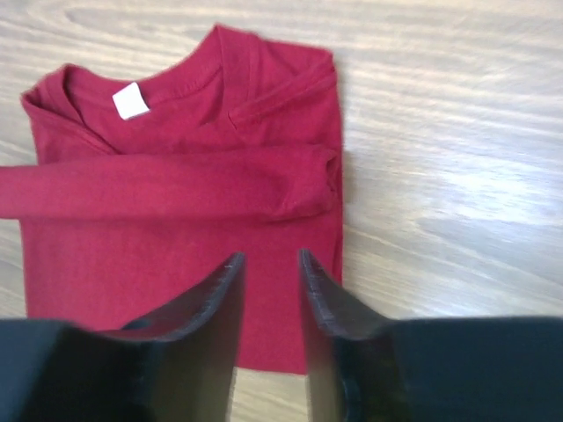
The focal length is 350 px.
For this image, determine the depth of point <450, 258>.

0.22 meters.

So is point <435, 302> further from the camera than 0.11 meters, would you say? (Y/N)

Y.

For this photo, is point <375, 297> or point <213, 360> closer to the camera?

Point <213, 360>.

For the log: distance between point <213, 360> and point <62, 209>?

0.23 meters.

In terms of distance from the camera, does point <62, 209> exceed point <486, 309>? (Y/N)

Y.

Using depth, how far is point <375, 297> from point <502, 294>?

0.08 meters.

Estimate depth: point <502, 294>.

0.21 meters.

